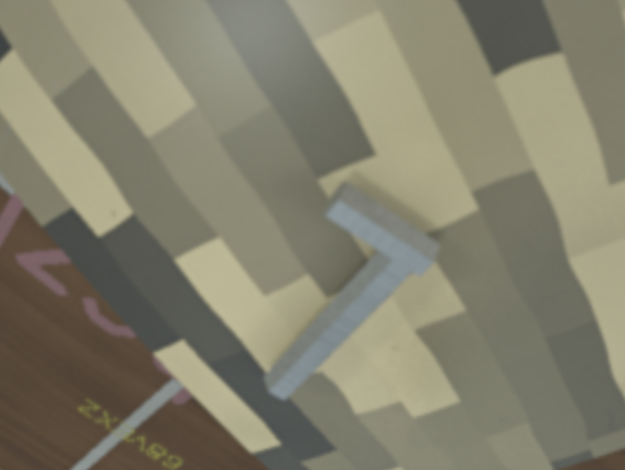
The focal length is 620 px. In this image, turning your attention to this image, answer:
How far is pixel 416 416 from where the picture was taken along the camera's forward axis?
0.383 ft

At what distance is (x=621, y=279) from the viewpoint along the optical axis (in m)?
0.093

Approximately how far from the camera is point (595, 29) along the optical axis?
0.072 m

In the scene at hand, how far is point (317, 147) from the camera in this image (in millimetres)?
89

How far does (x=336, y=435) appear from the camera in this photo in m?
0.123

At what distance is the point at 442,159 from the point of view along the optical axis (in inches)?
3.41

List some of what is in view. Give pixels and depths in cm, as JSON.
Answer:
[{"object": "hex key", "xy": [362, 289], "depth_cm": 9.4}]

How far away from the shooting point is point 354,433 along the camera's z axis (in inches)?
4.80
